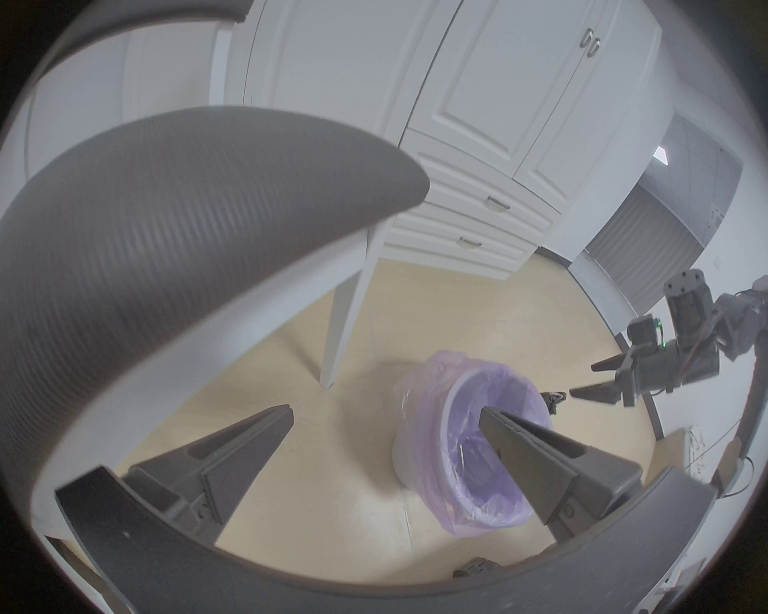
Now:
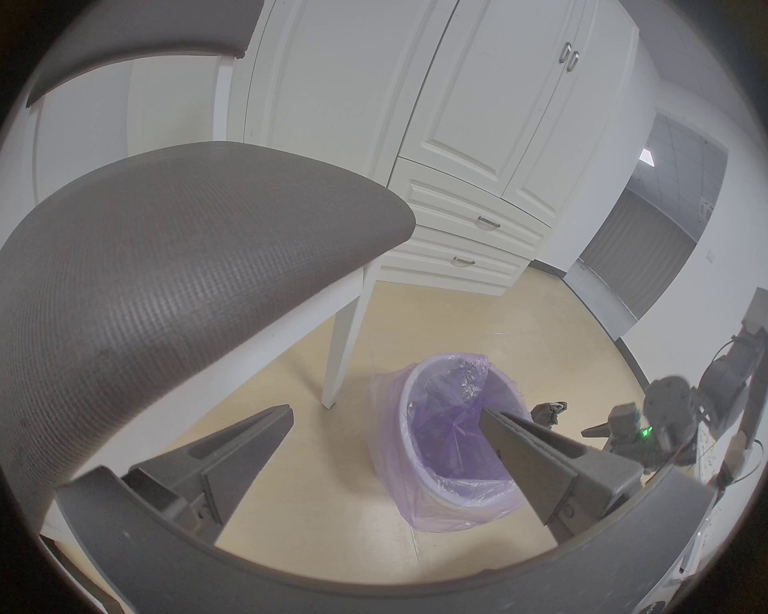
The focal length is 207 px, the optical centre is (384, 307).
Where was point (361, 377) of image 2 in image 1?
[360, 357]
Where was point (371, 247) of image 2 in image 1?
[379, 204]
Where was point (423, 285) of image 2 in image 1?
[426, 265]
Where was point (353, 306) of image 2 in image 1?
[355, 280]
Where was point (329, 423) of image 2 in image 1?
[327, 404]
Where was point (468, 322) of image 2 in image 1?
[471, 305]
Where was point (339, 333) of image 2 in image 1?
[338, 311]
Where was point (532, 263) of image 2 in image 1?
[538, 249]
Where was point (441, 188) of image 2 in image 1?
[451, 164]
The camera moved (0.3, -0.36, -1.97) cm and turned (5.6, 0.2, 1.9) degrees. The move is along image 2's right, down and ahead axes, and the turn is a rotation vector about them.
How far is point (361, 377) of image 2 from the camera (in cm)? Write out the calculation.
Match in image 1: (360, 357)
Lens distortion: small
Without the rotation = (360, 357) rotated by (-5.6, -0.2, -1.9) degrees = (361, 380)
Disparity in y = 380 - 377 = 3 px, too small to triangulate
Depth ~ 50.8 cm
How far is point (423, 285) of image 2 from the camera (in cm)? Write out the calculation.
Match in image 1: (426, 265)
Lens distortion: small
Without the rotation = (426, 265) rotated by (-5.6, -0.2, -1.9) degrees = (424, 284)
Disparity in x = 424 - 423 = 1 px, too small to triangulate
Depth ~ 87.9 cm
